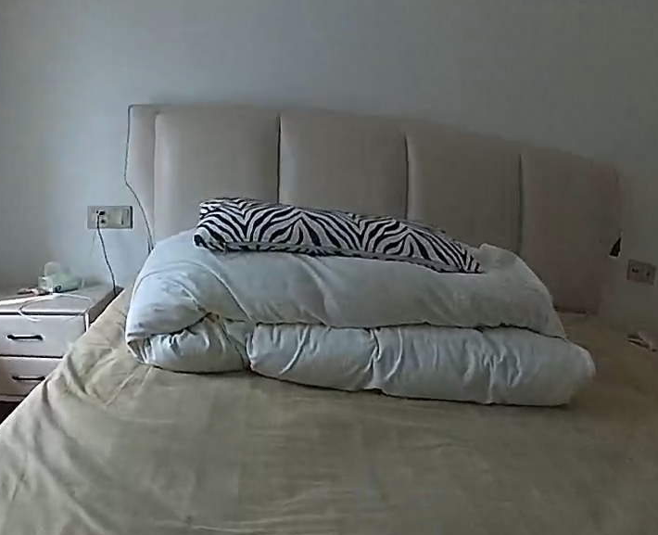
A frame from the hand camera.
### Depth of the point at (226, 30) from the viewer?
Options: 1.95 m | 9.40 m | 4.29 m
1.95 m

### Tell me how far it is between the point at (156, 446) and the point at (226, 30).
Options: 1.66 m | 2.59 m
1.66 m

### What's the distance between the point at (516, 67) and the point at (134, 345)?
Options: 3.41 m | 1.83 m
1.83 m

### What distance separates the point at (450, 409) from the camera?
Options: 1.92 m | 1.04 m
1.04 m

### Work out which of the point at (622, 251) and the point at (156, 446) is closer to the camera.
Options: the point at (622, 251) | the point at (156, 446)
the point at (156, 446)

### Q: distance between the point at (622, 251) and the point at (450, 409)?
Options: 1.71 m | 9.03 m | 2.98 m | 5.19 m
1.71 m

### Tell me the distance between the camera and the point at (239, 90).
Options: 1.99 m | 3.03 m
1.99 m

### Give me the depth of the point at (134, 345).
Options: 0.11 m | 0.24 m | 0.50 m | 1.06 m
1.06 m

